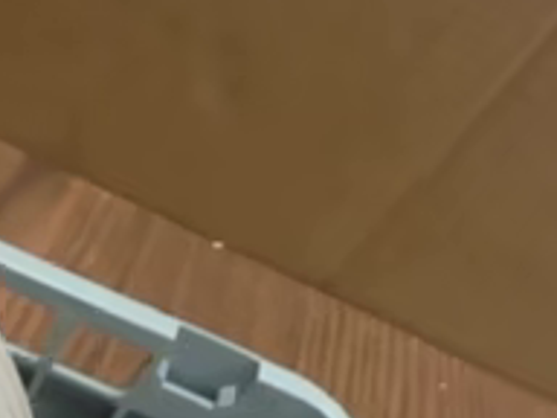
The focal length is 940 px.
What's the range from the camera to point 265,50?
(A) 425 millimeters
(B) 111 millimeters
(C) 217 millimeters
(A) 425 millimeters
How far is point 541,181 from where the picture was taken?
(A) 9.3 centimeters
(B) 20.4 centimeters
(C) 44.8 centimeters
(C) 44.8 centimeters
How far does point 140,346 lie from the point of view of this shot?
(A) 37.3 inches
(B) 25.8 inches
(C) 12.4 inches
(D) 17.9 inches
(C) 12.4 inches
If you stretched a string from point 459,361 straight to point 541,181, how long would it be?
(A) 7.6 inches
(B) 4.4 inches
(B) 4.4 inches
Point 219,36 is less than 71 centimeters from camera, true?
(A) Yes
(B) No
(A) Yes
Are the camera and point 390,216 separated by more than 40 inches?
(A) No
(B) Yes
(A) No
